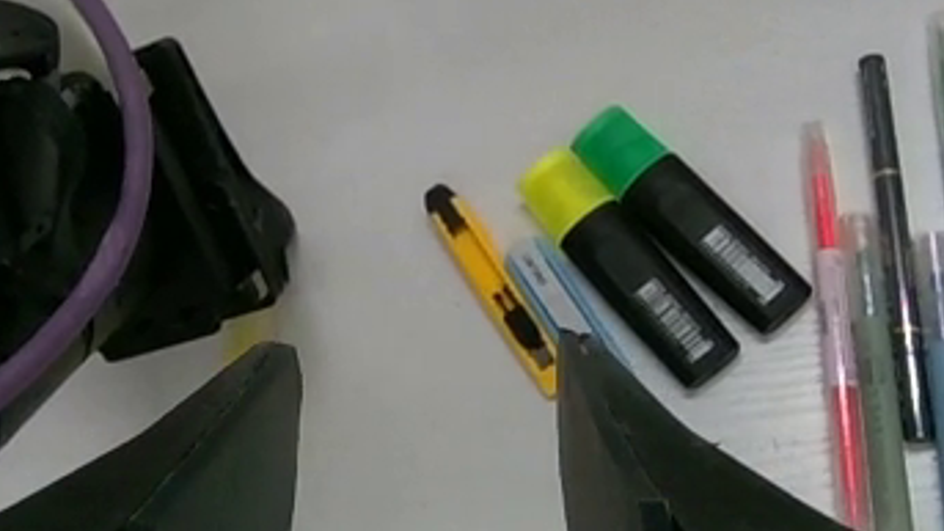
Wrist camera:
Seen from the reverse side of a transparent slide of this photo, which side of the green highlighter located at <689, 221> is the yellow cutter located at <488, 284> on: right or left? right
If a laser pointer held at the yellow cutter located at <488, 284> put its dot on the green highlighter located at <689, 221>, in which direction across the image was it shining, left or right? right
